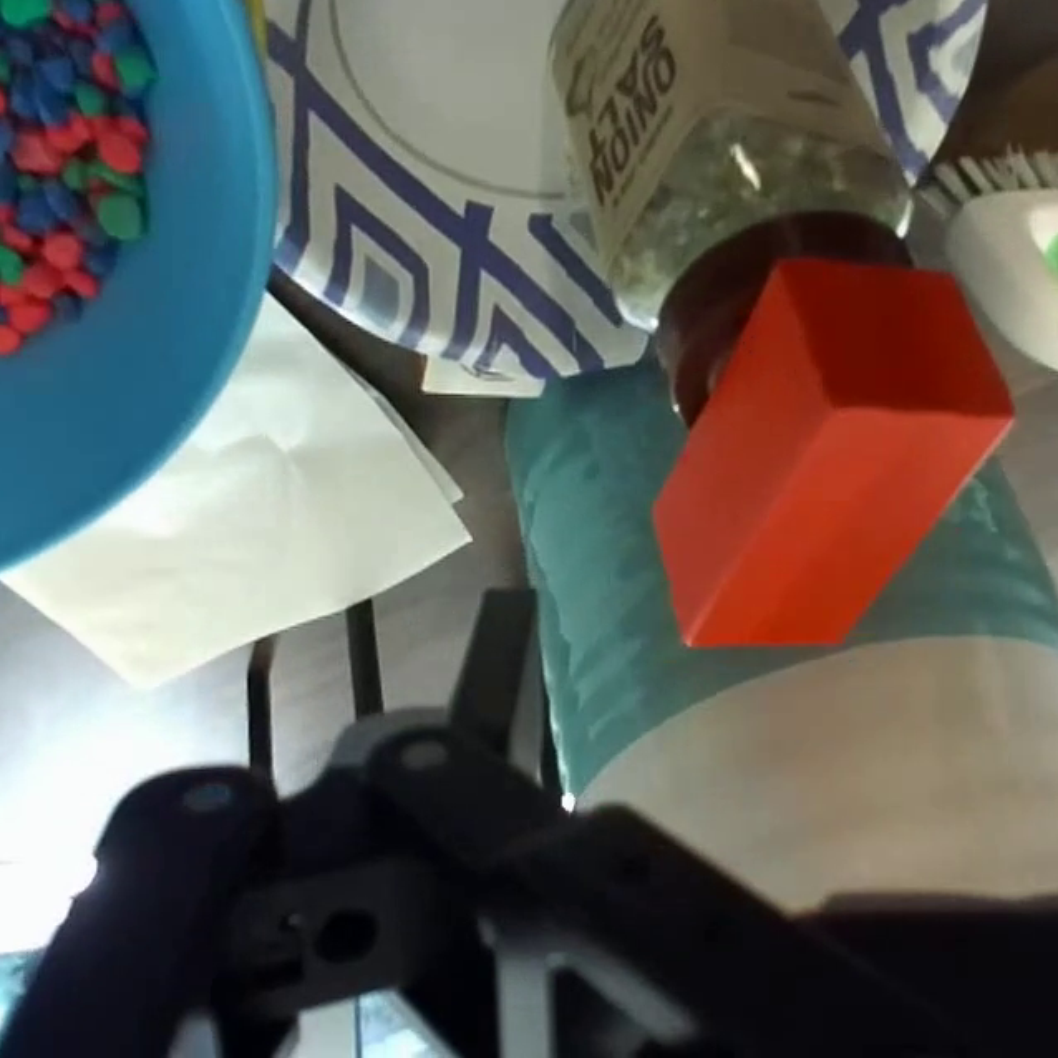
To be horizontally centred in the wrist-camera photo, does the seasoning jar at (737, 168) need to move right or left? Return JSON. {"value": "left"}
Is the orange block at (854, 422) more than 20 mm wide from edge to edge? Return JSON. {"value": true}
Direction in the image for moving the orange block at (854, 422) to the seasoning jar at (737, 168)? Answer up or down. Return JSON. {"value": "up"}
